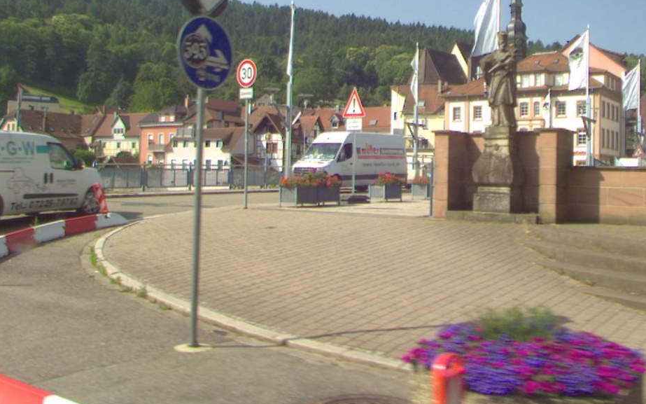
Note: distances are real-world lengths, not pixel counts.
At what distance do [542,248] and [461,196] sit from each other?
3.67m

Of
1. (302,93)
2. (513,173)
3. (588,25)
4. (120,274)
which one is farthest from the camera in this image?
(588,25)

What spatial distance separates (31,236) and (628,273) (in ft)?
29.5

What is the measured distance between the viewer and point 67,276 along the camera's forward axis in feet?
28.7

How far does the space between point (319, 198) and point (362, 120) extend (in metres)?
2.64

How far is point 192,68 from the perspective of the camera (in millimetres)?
5617

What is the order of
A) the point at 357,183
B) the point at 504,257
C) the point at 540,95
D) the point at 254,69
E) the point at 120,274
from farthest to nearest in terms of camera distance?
1. the point at 540,95
2. the point at 357,183
3. the point at 254,69
4. the point at 504,257
5. the point at 120,274

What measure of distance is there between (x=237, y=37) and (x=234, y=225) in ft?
23.8

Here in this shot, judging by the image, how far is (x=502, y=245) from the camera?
33.8ft

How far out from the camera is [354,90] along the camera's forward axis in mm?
20445

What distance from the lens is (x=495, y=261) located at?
9289mm

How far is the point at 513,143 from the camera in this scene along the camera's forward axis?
12.5m

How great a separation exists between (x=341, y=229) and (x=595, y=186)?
4.56 meters

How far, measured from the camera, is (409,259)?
9.39 meters

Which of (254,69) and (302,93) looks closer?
(254,69)

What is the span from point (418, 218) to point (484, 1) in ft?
53.6

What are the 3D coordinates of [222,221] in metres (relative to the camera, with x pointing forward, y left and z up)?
(13.27, 1.88, -0.34)

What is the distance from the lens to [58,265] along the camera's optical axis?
9599 millimetres

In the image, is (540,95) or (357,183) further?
(540,95)

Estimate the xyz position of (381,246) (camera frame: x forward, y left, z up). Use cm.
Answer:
(1027, -88, -63)

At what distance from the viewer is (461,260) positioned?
9.36 metres

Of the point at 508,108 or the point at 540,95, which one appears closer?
the point at 508,108

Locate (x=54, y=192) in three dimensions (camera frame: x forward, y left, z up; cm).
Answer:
(1464, 550, 21)
